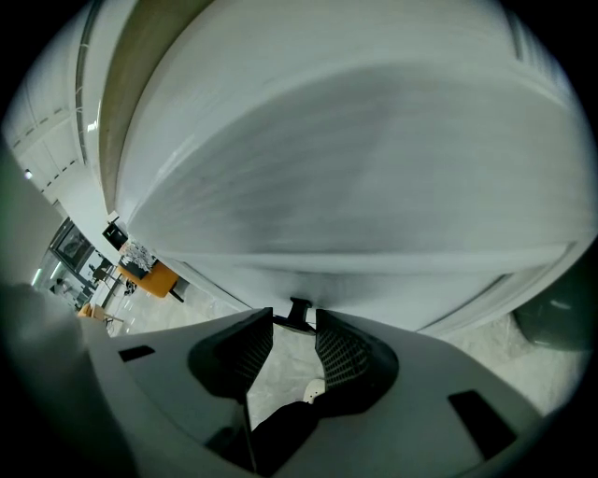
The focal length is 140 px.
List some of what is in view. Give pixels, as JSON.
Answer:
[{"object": "small dark handle", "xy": [299, 307]}]

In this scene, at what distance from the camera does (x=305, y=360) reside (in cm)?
42.9

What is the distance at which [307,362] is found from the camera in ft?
1.385

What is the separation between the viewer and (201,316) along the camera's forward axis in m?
0.731

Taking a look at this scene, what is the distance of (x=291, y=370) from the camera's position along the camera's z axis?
1.361ft

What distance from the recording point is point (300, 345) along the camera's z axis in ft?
1.535

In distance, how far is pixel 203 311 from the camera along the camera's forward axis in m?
0.746
